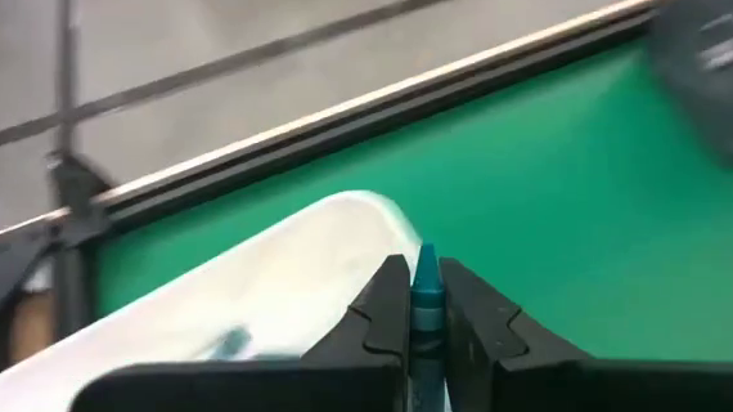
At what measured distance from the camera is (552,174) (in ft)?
0.904

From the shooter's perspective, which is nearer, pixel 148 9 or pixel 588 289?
pixel 588 289

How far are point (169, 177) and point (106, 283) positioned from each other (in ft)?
0.263

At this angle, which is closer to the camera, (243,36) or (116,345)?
(116,345)

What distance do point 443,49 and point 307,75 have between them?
477mm

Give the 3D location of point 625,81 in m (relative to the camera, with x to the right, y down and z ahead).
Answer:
(0.195, -0.094, 0.302)

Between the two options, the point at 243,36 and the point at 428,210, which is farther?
the point at 243,36

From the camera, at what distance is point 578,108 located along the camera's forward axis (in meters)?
0.296

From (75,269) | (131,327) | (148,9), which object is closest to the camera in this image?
(131,327)

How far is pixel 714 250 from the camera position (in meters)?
0.240

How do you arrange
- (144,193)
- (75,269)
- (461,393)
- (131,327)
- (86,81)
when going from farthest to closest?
(86,81) → (144,193) → (75,269) → (131,327) → (461,393)

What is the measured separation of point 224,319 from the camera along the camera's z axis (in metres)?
0.236

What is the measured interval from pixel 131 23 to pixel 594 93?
1.885 metres

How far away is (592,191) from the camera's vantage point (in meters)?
0.267

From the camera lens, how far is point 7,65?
1648 mm

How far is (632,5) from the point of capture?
0.308 metres

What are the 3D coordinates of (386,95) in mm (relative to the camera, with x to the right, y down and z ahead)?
(15, -81, 305)

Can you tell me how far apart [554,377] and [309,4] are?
1.806 meters

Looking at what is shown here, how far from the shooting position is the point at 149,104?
146.9 cm

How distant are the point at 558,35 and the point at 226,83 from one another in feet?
4.468

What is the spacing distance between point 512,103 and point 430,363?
0.867 feet

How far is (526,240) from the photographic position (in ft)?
0.845

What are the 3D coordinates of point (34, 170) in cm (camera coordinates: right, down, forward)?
(-107.5, -11.5, 138.7)
